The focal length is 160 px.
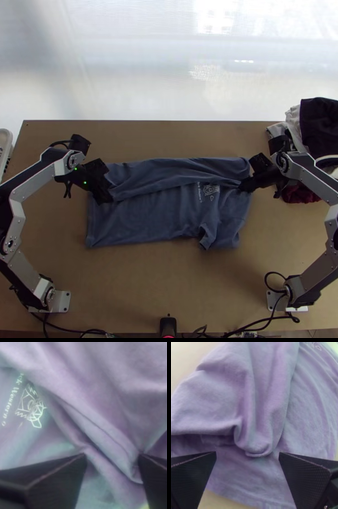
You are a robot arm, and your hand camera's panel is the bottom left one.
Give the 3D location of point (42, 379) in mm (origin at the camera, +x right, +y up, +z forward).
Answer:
(-39, 41, 138)

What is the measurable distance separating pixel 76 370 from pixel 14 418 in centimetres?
9.4

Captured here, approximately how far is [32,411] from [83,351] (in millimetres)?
79

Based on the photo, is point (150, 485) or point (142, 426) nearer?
point (150, 485)

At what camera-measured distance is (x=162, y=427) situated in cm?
10.6

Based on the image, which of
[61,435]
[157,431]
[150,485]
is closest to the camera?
[150,485]

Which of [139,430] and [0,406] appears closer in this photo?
[139,430]

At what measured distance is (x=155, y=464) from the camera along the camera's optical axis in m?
0.07

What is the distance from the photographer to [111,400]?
0.411 feet

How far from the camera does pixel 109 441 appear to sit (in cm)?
11.7

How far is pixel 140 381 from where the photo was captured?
0.376 feet

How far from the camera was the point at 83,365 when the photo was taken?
136 mm

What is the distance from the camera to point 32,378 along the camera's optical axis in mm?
146

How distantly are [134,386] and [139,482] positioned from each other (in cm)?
7.4

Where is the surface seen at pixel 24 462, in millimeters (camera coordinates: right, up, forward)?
(-66, -40, 165)

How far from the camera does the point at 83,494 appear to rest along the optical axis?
128mm

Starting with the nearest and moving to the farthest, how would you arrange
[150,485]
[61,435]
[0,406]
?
[150,485]
[61,435]
[0,406]

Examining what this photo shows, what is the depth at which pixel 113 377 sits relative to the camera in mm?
125

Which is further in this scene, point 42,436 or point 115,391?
point 42,436

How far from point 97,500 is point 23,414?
115 mm

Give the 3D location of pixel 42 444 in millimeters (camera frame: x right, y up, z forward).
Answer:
(-41, -19, 156)

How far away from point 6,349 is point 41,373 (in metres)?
0.09

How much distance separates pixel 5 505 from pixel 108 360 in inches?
4.98
